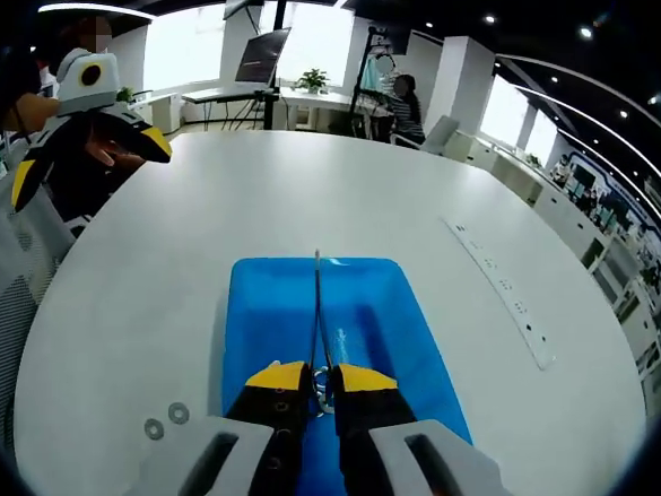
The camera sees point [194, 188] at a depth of 0.321 m.
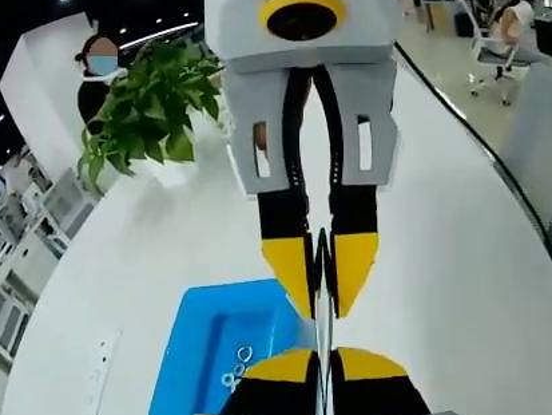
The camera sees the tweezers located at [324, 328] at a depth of 0.128 m.
